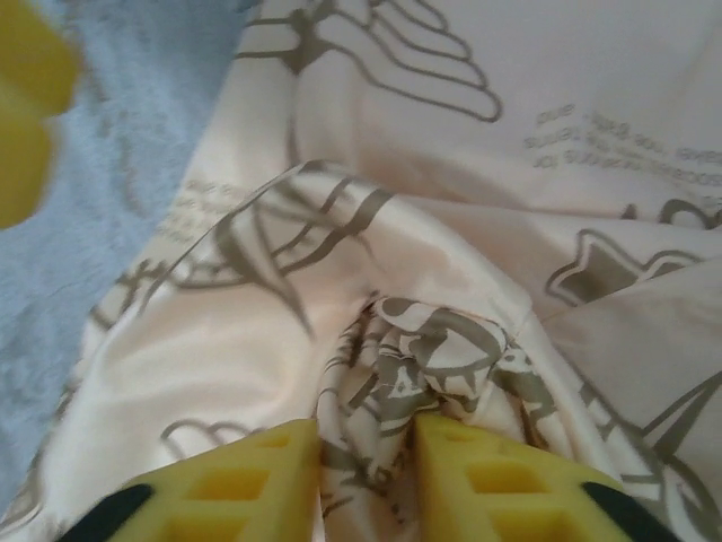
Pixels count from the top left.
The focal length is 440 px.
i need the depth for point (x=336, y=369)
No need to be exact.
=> 11cm
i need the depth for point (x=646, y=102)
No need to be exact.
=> 13cm
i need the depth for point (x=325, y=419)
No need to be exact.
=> 10cm
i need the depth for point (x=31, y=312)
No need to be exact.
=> 18cm
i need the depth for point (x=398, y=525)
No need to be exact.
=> 10cm
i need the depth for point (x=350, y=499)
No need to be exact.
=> 9cm
